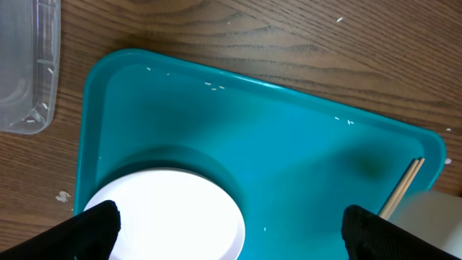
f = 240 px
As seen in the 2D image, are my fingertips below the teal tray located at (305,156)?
Yes.

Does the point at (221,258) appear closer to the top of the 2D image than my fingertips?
No.

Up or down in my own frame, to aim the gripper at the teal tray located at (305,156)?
down

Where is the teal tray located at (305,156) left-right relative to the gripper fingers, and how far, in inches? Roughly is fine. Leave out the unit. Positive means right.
3

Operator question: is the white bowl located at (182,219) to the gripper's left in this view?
Yes.

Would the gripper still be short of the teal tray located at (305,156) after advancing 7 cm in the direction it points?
Yes.

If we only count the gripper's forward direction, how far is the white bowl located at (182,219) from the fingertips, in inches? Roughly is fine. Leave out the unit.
5

